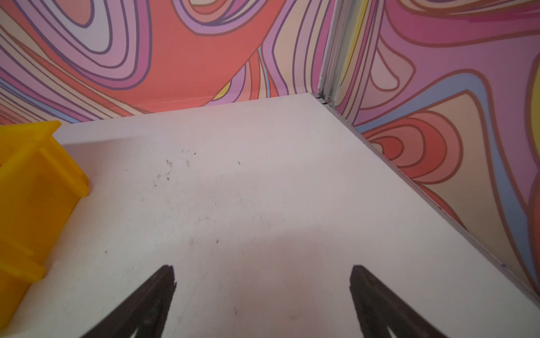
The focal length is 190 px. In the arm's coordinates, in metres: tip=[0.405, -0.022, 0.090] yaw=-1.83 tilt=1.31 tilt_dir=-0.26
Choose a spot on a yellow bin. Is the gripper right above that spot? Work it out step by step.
Yellow bin: at (44, 182)
Where the gripper would land: (258, 320)
Error right in the picture ≈ -0.203 m
Error up in the picture ≈ 0.092 m
Picture right, in the arm's axes = (cos(yaw), sin(yaw)) = (cos(-1.83), sin(-1.83)) = (-0.256, -0.967)
Picture up, in the arm's axes = (-sin(yaw), cos(yaw)) = (0.967, -0.256)
Move = error right * picture right + error up * picture up = -0.203 * (-0.256, -0.967) + 0.092 * (0.967, -0.256) = (0.141, 0.173) m
New position = tip + move = (0.405, -0.022) + (0.141, 0.173) = (0.546, 0.151) m
Length of the move = sqrt(0.141^2 + 0.173^2) = 0.223 m
Lined up (within 0.02 m)? 0.223 >= 0.02, so no
